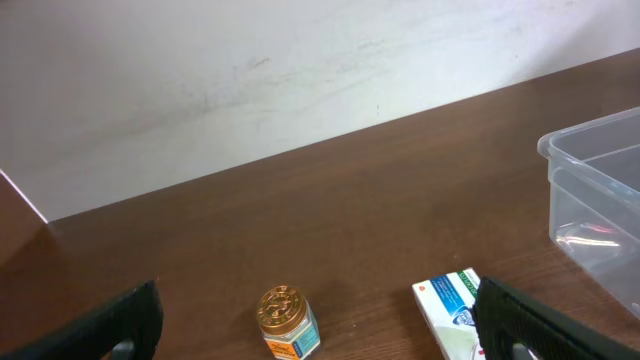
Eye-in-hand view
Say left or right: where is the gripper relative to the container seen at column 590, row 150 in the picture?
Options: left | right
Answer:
left
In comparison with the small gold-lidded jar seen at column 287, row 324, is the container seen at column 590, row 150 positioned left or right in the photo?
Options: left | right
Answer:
right
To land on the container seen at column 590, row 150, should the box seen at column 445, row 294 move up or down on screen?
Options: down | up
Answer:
up
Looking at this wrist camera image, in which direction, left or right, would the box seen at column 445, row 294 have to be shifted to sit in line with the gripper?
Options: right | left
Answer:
left
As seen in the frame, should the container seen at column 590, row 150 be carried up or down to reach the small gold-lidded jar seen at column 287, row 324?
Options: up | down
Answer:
down
